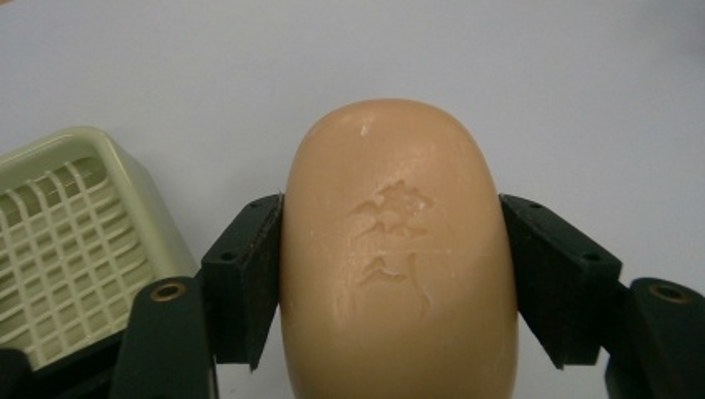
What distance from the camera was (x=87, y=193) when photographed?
17.2 centimetres

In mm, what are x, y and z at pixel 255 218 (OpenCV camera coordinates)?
(-22, 4, 83)

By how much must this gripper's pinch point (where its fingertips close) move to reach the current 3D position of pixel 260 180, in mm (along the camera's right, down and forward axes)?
(-59, -18, 80)

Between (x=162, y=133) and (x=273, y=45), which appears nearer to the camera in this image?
(x=162, y=133)

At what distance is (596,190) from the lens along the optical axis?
190 millimetres

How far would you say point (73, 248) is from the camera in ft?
0.523

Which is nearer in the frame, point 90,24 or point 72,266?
point 72,266

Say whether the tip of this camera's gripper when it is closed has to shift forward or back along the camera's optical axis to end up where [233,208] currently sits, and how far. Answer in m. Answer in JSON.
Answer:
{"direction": "forward", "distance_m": 0.073}

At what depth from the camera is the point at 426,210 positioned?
0.251 feet

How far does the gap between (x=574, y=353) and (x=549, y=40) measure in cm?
23.9

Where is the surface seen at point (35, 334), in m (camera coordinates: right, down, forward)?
(-0.126, 0.054, 0.142)

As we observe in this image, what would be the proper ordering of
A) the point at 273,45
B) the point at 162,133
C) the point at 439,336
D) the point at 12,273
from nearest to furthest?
the point at 439,336, the point at 12,273, the point at 162,133, the point at 273,45

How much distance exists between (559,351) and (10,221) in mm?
221

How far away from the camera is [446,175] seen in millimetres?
80

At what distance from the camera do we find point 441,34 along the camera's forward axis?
0.808 ft

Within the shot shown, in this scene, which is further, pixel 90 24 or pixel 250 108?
pixel 90 24

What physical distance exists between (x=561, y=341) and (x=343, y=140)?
6.1cm

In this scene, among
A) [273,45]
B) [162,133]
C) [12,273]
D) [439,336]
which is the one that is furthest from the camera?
[273,45]

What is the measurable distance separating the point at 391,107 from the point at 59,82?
246 mm

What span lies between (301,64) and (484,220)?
0.190 m

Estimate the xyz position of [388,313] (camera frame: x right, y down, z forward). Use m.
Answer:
(0.007, 0.022, 0.069)

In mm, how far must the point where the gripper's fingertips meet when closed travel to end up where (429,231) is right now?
39

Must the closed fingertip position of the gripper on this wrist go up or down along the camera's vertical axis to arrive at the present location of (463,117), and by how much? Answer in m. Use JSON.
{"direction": "up", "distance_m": 0.056}

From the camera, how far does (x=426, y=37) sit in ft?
0.802

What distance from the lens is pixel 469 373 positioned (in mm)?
69

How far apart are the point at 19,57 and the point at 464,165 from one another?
0.998 ft

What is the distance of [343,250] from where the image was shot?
0.075 meters
